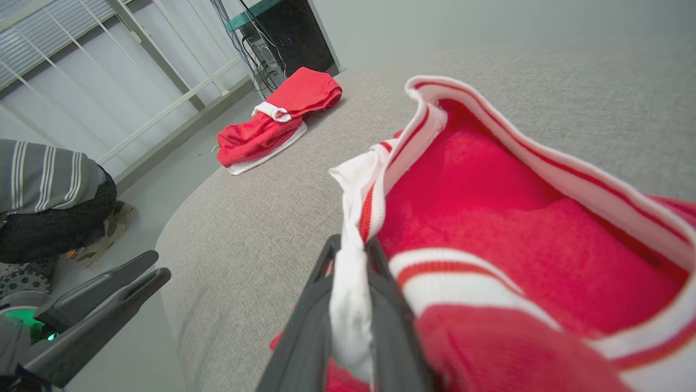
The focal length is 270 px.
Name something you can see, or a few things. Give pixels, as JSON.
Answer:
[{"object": "garment", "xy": [489, 218]}, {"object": "person", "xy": [49, 201]}]

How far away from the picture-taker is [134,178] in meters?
1.820

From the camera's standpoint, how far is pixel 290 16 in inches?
52.89

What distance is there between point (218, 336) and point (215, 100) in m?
2.146

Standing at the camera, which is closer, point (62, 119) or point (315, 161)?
point (315, 161)

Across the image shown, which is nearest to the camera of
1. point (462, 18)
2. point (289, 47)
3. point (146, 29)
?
point (462, 18)

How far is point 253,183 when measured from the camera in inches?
12.47

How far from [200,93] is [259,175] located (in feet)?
6.524

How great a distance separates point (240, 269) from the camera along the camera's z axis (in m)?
0.224

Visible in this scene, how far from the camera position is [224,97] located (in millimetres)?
1957

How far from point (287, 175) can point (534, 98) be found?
233mm

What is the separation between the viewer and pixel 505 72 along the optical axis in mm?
252

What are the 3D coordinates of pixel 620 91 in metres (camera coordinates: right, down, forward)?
(0.186, -0.071, 0.173)

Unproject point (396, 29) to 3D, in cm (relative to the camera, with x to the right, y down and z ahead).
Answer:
(12.5, -41.5, 66.7)

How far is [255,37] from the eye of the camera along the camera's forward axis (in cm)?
129.7

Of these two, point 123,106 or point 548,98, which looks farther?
point 123,106

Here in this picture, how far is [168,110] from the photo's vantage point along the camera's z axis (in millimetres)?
1819

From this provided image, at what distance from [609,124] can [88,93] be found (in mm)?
2272
